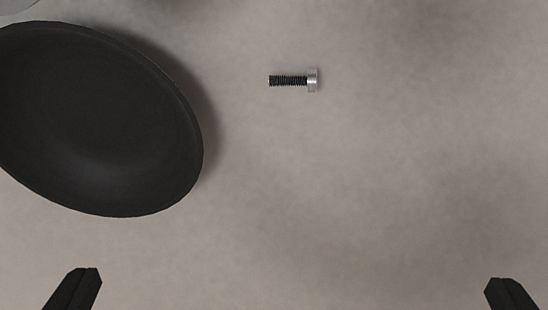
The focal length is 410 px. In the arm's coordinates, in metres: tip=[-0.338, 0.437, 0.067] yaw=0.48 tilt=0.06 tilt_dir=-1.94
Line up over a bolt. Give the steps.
Bolt: pixel (296, 81)
Where the gripper would land: (300, 59)
Offset right in the image: about -0.001 m
Offset up in the image: about -0.007 m
Image right, in the arm's axes = (cos(yaw), sin(yaw)) = (cos(0.48), sin(0.48)) = (0.887, 0.462)
Image up, in the arm's axes = (-sin(yaw), cos(yaw)) = (-0.462, 0.887)
Move = offset right * image right + offset up * image up = -0.001 * (0.887, 0.462) + (-0.007) * (-0.462, 0.887) = (0.002, -0.007) m
Target = tip + move = (-0.338, 0.437) + (0.002, -0.007) = (-0.336, 0.430) m
Distance to move = sqrt(0.002^2 + (-0.007)^2) = 0.007 m
Lined up already (within 0.02 m)? 0.007 < 0.02, so yes
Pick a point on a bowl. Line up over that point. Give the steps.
Bowl: pixel (93, 122)
Where the gripper would land: (300, 59)
Offset right in the image: about -0.109 m
Offset up in the image: about -0.038 m
Image right, in the arm's axes = (cos(yaw), sin(yaw)) = (cos(0.48), sin(0.48)) = (0.887, 0.462)
Image up, in the arm's axes = (-sin(yaw), cos(yaw)) = (-0.462, 0.887)
Move = offset right * image right + offset up * image up = -0.109 * (0.887, 0.462) + (-0.038) * (-0.462, 0.887) = (-0.079, -0.084) m
Target = tip + move = (-0.338, 0.437) + (-0.079, -0.084) = (-0.417, 0.353) m
Distance to move = sqrt((-0.079)^2 + (-0.084)^2) = 0.115 m
Lined up already (within 0.02 m)? 0.115 >= 0.02, so no
